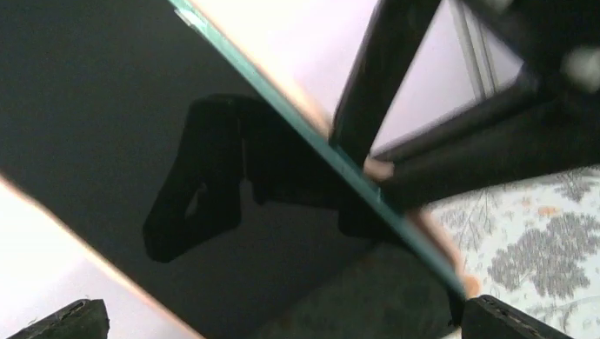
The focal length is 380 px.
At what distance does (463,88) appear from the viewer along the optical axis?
67.0cm

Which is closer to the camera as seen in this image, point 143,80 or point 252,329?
point 143,80

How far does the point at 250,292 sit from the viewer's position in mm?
105

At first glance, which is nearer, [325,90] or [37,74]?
[37,74]

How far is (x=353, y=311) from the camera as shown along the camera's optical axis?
0.104 metres

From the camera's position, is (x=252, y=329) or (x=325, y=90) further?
(x=325, y=90)

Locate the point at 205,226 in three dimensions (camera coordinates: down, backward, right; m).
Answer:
(0.015, -0.098, -0.025)

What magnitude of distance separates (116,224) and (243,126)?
0.047m

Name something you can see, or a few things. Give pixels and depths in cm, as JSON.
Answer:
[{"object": "phone", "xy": [123, 149], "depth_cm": 9.0}]

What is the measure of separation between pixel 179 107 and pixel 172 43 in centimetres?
1.4

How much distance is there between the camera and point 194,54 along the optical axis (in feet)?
0.262

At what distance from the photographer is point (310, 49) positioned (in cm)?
45.2

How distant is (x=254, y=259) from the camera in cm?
10.1

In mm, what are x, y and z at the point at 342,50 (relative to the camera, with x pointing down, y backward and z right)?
(-149, -484, 52)

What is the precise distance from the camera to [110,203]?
97 mm

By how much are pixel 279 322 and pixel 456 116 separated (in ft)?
0.255

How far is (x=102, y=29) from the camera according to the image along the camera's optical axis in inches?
3.10

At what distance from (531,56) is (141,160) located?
0.085m
